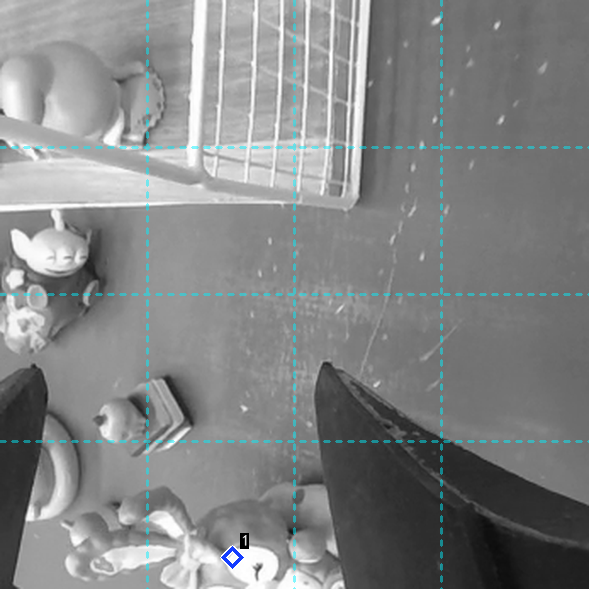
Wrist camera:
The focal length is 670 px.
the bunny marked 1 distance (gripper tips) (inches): 3.1
